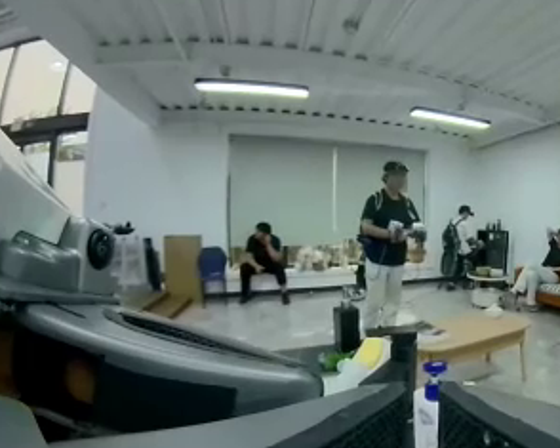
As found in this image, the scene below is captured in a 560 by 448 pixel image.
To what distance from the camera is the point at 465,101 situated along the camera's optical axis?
2.870m

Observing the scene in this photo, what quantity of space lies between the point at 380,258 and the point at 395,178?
1.976 ft

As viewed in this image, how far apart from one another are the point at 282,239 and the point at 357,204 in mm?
1347

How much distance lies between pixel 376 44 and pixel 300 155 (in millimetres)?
2457

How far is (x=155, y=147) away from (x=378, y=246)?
161.74 inches

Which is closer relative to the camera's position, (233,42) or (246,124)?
(233,42)

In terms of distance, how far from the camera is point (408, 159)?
471.7 cm

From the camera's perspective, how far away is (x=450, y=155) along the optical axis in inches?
182.10

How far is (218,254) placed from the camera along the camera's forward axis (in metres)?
4.499

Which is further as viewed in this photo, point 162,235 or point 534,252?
point 162,235

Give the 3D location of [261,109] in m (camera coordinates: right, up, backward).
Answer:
(-0.356, 1.779, -4.684)

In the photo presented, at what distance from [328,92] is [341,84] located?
0.344 meters

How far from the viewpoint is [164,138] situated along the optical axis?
4.820 meters

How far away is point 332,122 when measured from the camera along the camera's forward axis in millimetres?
4737

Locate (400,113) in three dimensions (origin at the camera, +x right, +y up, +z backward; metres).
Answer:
(1.733, 1.764, -4.077)

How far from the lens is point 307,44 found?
2.729 metres

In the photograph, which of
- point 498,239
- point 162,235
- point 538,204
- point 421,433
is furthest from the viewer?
point 162,235

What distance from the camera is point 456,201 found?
4580mm

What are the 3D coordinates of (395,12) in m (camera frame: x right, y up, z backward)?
(0.755, 1.746, -1.961)

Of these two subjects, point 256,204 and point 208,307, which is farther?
point 256,204

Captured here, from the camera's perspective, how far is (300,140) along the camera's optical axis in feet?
15.820

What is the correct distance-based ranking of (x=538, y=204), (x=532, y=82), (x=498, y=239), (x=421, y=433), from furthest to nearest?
(x=498, y=239)
(x=538, y=204)
(x=532, y=82)
(x=421, y=433)

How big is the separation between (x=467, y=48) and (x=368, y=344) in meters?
2.889
